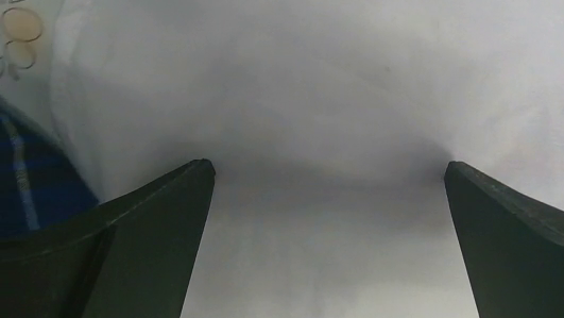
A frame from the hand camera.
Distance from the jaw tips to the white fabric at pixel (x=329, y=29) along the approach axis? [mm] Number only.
29
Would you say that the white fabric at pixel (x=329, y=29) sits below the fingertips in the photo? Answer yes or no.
No
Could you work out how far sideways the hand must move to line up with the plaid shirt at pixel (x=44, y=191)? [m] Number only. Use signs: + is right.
-0.09
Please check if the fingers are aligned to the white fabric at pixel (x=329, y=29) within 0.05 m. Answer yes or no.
Yes
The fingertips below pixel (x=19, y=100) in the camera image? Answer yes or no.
Yes
